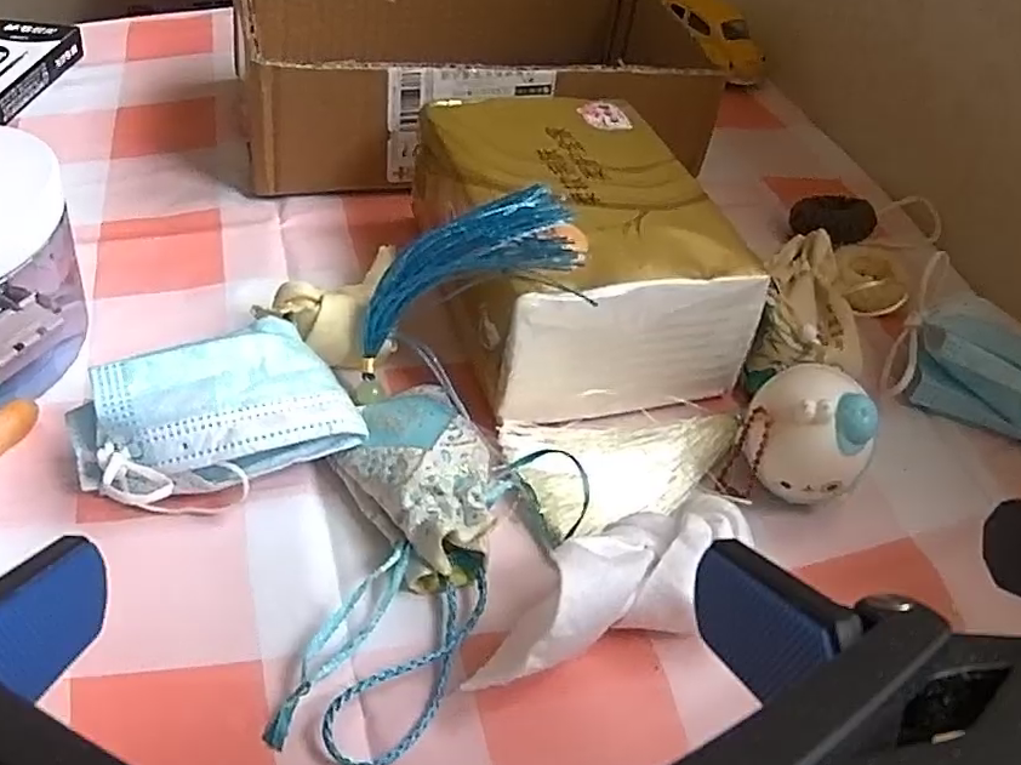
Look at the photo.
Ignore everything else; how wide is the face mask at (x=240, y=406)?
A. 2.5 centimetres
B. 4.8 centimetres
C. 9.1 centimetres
B
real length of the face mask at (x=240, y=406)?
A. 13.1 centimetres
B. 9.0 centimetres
B
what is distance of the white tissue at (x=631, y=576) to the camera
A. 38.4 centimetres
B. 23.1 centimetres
B
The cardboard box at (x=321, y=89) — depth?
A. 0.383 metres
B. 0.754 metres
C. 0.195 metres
A
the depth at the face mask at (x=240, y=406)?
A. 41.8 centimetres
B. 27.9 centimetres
B
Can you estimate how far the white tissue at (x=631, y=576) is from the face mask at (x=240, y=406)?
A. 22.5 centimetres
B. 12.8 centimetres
B
